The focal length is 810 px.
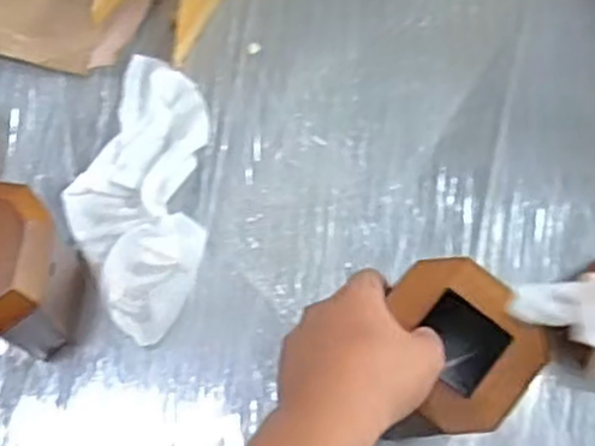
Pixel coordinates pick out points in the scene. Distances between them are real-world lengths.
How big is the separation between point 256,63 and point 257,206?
0.452 feet

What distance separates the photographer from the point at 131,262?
2.173 ft

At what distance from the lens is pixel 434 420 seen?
1.679ft

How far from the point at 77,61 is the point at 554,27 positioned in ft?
1.444

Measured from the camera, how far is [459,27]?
79.3 centimetres

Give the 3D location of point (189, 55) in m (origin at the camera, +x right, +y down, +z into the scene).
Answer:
(-0.101, -0.150, 0.734)

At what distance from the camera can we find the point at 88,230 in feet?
2.226

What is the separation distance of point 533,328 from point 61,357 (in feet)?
1.194

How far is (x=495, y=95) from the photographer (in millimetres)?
777

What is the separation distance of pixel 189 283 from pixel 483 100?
12.40 inches

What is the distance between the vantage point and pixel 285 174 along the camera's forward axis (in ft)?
2.378

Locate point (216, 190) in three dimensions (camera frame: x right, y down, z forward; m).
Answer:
(-0.073, -0.028, 0.709)

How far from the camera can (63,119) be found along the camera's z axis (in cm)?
70.8

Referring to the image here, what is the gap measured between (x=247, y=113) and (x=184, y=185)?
9.2 centimetres

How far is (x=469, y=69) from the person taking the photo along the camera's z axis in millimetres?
781

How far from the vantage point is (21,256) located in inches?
19.17

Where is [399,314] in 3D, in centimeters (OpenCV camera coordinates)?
(6.1, 5.9, 53.4)
